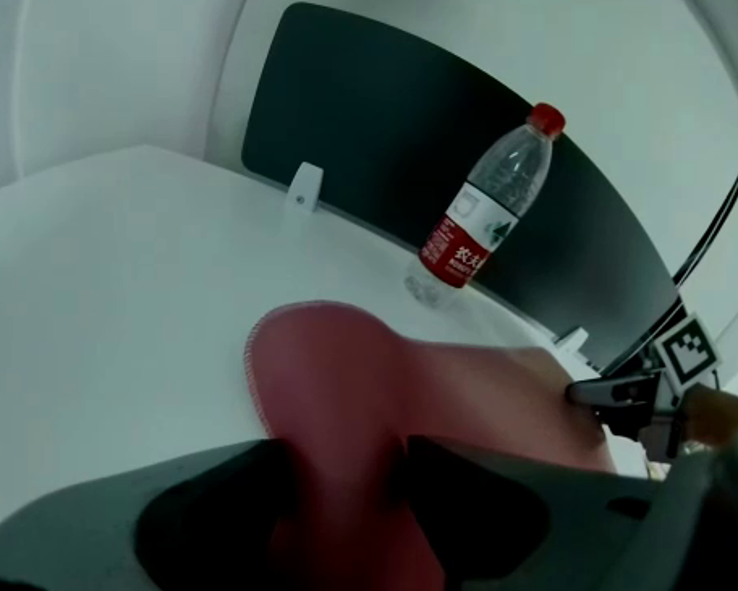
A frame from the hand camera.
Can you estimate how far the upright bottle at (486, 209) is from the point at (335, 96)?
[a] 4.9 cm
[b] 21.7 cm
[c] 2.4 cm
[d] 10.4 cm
b
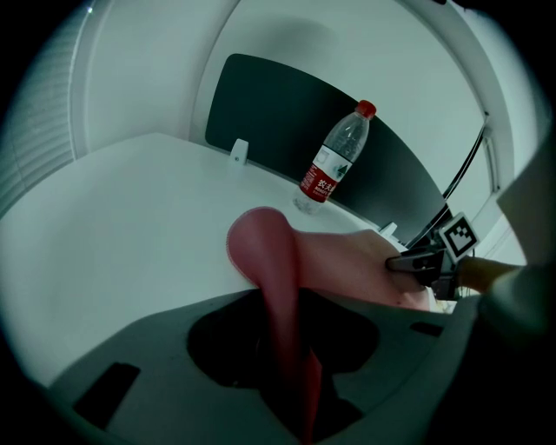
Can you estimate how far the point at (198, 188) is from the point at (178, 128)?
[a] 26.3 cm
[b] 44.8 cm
b
